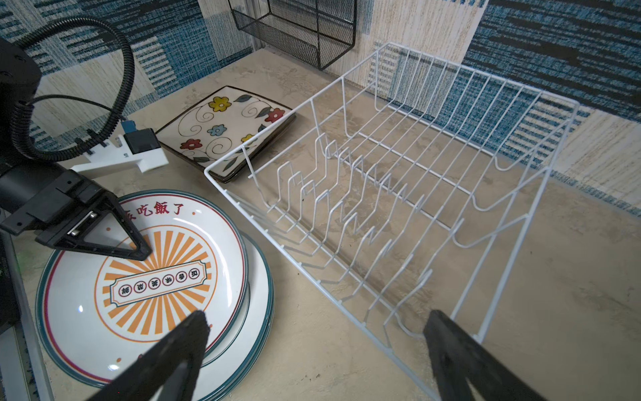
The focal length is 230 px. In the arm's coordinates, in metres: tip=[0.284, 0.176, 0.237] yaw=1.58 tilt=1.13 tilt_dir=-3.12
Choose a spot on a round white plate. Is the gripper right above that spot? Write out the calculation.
Round white plate: pixel (110, 304)
Going straight down, the gripper lands at: (320, 365)
Error right in the image ≈ -0.234 m
Error up in the image ≈ 0.052 m
Image right, in the arm's axes = (cos(yaw), sin(yaw)) = (cos(1.58), sin(1.58)) = (-0.009, 1.000)
Image up, in the arm's axes = (-sin(yaw), cos(yaw)) = (-1.000, -0.009)
Move = error right × image right + error up × image up = -0.234 × (-0.009, 1.000) + 0.052 × (-1.000, -0.009) = (-0.050, -0.234) m
Target = tip + move = (0.284, 0.176) + (-0.050, -0.234) = (0.234, -0.058) m
Distance to move = √((-0.050)² + (-0.234)²) = 0.239 m
Lined up (within 0.02 m)? 0.239 ≥ 0.02, so no
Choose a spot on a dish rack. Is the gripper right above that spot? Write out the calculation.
Dish rack: pixel (395, 198)
Going straight down, the gripper lands at: (320, 365)
Error right in the image ≈ 0.136 m
Error up in the image ≈ 0.222 m
Image right, in the arm's axes = (cos(yaw), sin(yaw)) = (cos(1.58), sin(1.58)) = (-0.009, 1.000)
Image up, in the arm's axes = (-sin(yaw), cos(yaw)) = (-1.000, -0.009)
Move = error right × image right + error up × image up = 0.136 × (-0.009, 1.000) + 0.222 × (-1.000, -0.009) = (-0.223, 0.134) m
Target = tip + move = (0.284, 0.176) + (-0.223, 0.134) = (0.061, 0.310) m
Distance to move = √((-0.223)² + 0.134²) = 0.260 m
Lined up (within 0.02 m)? 0.260 ≥ 0.02, so no
